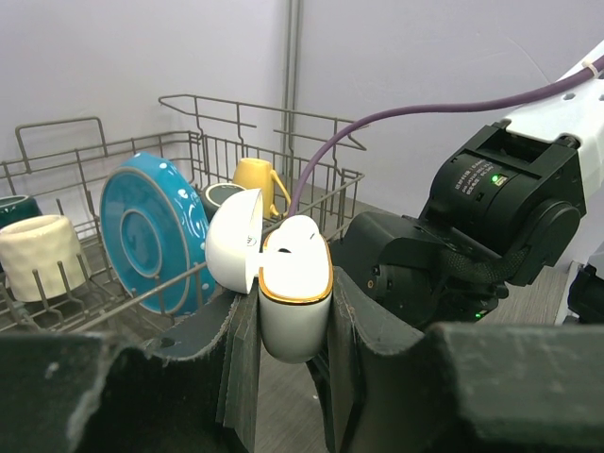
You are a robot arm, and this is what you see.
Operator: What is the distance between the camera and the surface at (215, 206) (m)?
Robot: Depth: 0.53 m.
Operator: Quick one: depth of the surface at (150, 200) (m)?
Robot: 0.38 m.
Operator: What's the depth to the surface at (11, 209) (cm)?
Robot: The camera is 49 cm from the surface at (11, 209).
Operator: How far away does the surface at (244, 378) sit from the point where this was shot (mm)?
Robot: 88 mm or so.
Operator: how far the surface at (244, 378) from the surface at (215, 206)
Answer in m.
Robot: It comes to 0.46 m.
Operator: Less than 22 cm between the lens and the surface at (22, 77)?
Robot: No.
